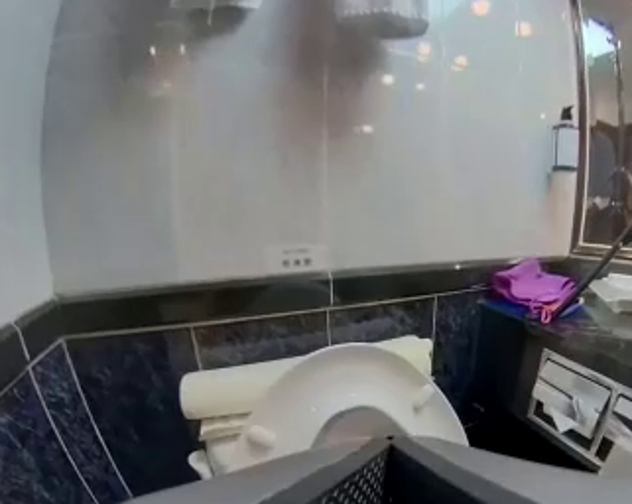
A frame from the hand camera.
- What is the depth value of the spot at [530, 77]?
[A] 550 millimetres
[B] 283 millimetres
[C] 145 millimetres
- A
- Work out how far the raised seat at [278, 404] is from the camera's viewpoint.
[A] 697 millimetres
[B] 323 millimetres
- B
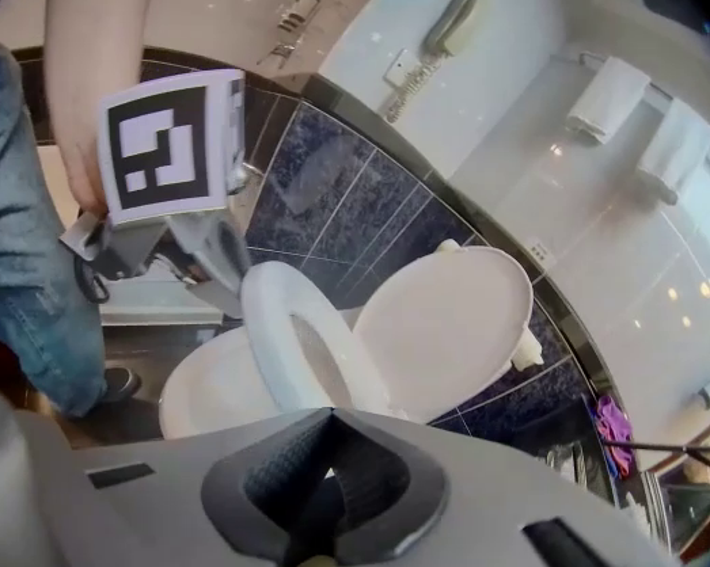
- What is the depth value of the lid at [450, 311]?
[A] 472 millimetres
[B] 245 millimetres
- A
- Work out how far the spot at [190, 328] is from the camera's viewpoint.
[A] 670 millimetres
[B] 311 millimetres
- A
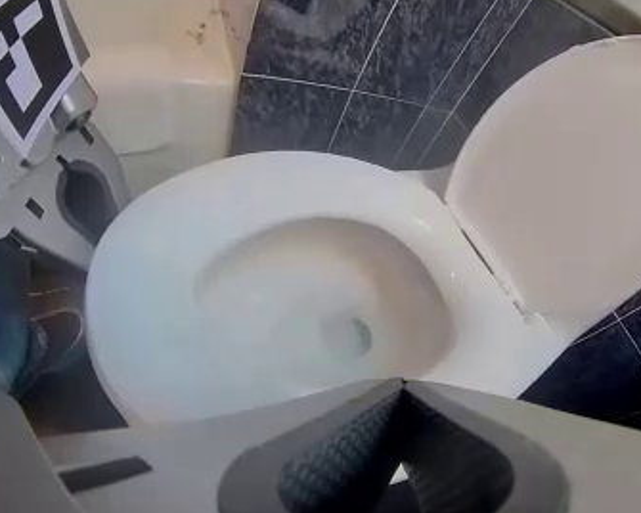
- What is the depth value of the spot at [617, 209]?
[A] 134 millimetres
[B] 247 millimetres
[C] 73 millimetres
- B
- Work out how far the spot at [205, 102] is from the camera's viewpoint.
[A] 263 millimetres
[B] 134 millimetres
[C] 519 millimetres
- C
